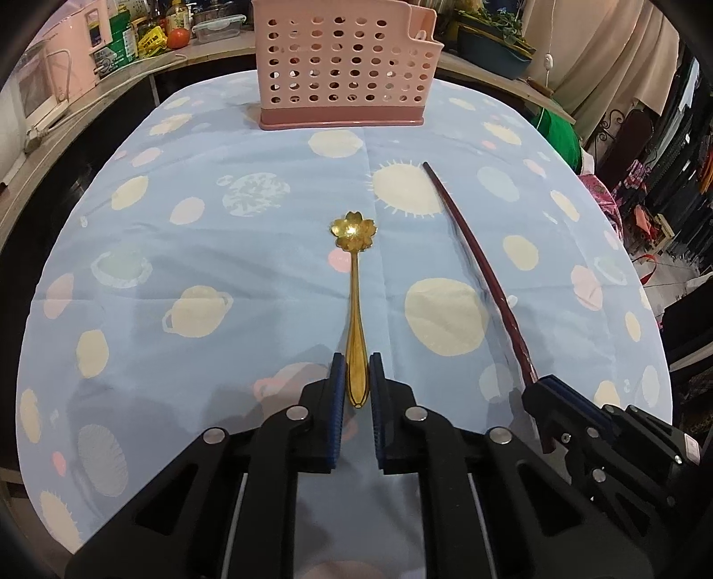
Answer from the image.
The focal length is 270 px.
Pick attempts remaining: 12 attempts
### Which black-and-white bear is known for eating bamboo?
The giant panda

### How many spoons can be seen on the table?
One spoon

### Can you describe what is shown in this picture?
A black gripper reaches over a table with a blue planet-print cloth, where there is a flower-shaped gold spoon, a dark red stick and a pink container with holes.

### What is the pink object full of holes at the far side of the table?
A plastic basket

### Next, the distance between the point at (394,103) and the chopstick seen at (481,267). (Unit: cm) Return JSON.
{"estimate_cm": 20.0}

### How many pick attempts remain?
There are 12 pick attempts remaining.

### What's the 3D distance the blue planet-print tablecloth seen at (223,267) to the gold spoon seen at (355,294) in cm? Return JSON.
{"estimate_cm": 8.3}

